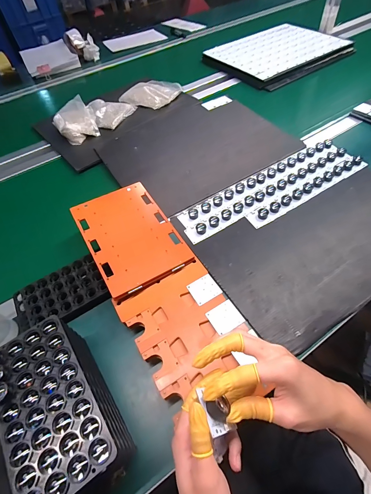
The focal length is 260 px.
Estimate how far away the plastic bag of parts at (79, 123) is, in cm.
83.0
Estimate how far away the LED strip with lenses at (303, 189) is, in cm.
60.7
